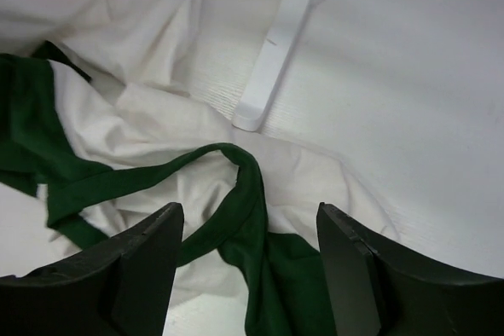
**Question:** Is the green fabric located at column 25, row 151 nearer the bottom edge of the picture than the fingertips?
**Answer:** No.

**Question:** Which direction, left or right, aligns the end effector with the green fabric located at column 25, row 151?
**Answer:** Should be left.

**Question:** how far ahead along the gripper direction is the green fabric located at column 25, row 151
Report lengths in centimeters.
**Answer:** That'd be 13.9 cm.

